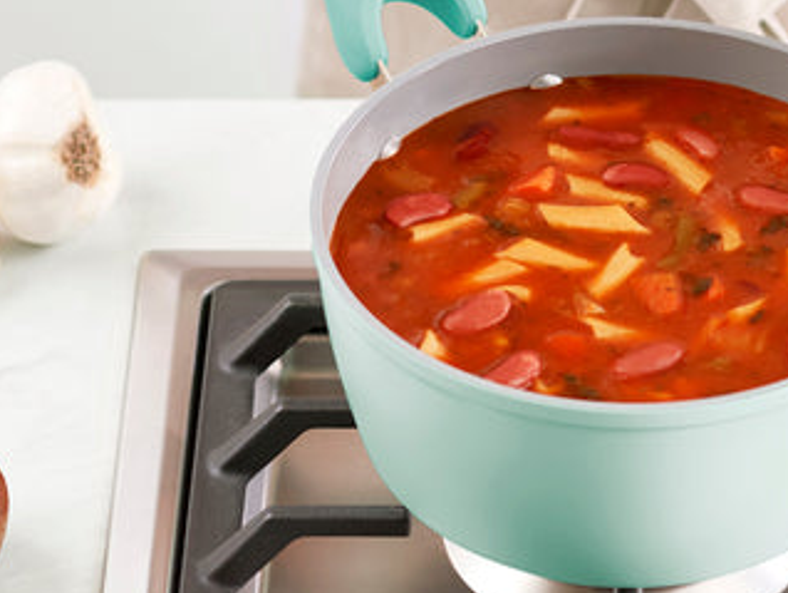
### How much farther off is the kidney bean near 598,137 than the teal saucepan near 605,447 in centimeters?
Something like 11.8 cm.

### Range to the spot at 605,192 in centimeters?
I'd estimate 81.3 cm.

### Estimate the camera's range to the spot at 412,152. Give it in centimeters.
81.5 cm, roughly.

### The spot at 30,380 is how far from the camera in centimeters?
Estimated at 85.8 cm.

